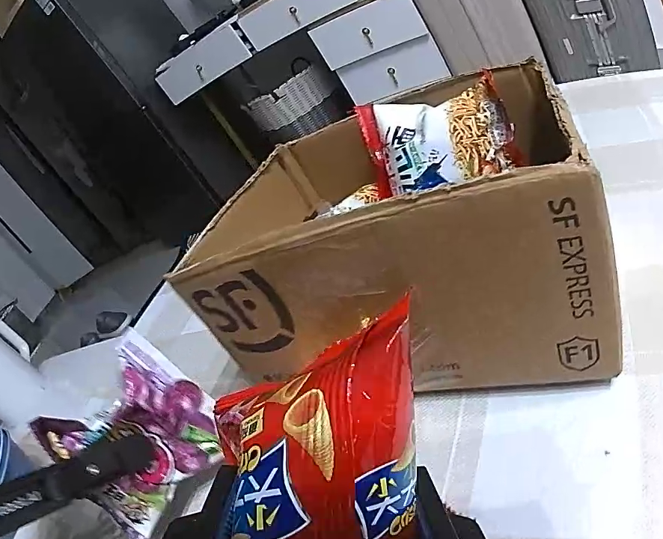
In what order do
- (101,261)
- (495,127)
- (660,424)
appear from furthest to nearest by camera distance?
(101,261) → (495,127) → (660,424)

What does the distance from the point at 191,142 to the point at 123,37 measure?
0.698m

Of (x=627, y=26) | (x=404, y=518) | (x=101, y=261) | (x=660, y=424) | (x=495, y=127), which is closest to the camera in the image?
(x=404, y=518)

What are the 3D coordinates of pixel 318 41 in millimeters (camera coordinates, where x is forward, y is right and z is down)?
(1517, -41, -832)

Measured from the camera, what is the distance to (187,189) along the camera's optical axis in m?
2.318

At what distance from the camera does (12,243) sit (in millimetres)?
3234

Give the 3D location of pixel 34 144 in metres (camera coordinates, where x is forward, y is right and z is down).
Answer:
(2.469, -1.891, -0.921)

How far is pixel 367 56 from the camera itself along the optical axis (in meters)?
1.513

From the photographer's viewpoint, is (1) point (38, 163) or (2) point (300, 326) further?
(1) point (38, 163)

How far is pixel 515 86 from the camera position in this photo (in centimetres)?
26.9

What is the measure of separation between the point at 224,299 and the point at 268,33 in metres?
1.620

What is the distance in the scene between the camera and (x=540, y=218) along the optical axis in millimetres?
153

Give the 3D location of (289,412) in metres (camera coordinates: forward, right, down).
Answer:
(0.101, -0.010, 0.032)

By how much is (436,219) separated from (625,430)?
0.132 metres

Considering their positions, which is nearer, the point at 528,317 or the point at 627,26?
the point at 528,317

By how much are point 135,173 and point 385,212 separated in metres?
2.514

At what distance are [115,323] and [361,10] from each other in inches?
68.13

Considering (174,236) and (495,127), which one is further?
(174,236)

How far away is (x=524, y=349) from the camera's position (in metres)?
0.196

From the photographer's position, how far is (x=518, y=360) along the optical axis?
202 mm

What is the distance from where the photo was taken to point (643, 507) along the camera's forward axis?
0.142 m

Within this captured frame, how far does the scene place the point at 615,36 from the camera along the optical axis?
112.7cm

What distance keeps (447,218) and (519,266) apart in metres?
0.034
